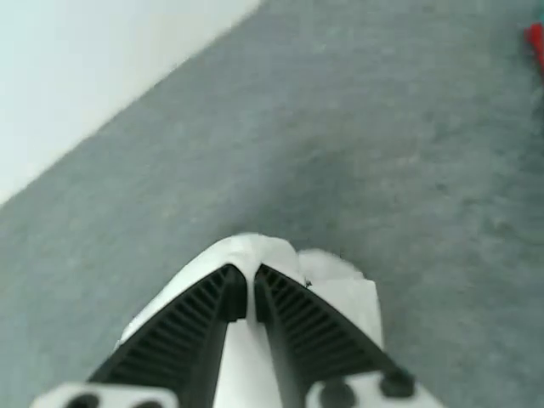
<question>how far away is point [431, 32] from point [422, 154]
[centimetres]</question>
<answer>14 centimetres.</answer>
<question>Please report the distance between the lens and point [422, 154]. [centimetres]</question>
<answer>35 centimetres.</answer>
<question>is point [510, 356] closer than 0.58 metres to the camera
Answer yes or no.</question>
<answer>Yes.</answer>
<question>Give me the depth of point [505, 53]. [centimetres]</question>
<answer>37 centimetres.</answer>
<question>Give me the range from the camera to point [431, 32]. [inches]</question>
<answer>16 inches.</answer>
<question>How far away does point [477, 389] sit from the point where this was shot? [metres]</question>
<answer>0.28 metres.</answer>
